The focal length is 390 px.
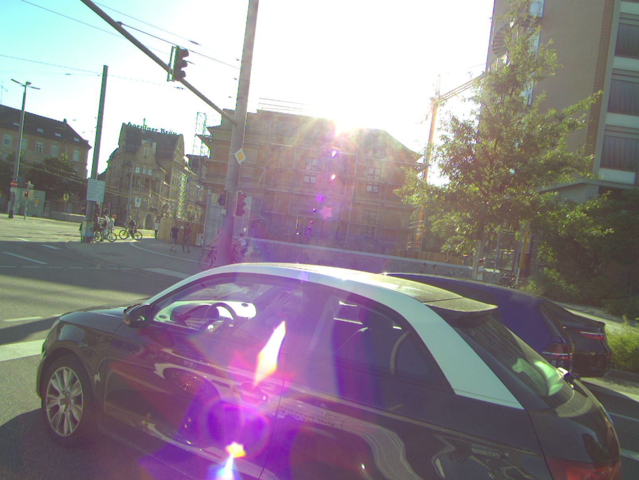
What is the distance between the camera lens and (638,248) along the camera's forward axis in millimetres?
22806

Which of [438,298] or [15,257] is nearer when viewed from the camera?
[438,298]

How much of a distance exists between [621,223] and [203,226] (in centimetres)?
2913

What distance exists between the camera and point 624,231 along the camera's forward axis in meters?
23.6

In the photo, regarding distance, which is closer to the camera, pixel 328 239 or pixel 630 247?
pixel 630 247

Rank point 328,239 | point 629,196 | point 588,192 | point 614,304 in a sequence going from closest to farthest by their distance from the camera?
point 614,304 < point 629,196 < point 588,192 < point 328,239

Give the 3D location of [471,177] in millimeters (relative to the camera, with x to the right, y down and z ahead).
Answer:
(3635, -1435, 9654)

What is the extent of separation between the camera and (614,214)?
76.0ft

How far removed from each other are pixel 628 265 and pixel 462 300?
2641 centimetres

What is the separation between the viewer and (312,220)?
1718 inches

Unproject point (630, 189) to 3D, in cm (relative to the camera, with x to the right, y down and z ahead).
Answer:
(1841, -286, 2440)

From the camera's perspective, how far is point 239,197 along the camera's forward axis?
1354 centimetres

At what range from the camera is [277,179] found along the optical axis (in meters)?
38.1

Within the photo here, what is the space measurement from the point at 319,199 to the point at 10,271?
2901 cm

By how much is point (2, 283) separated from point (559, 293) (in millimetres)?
25544

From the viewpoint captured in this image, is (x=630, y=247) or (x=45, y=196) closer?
(x=630, y=247)

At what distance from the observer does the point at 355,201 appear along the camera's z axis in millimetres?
37272

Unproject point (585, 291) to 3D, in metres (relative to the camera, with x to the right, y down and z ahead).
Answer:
(15.05, 2.79, 23.03)

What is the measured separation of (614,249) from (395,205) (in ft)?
58.2

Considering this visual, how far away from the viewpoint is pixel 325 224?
37.6 m

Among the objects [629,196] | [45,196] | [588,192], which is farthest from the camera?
[45,196]

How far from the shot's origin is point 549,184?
9.57 m

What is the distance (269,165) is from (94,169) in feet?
52.2
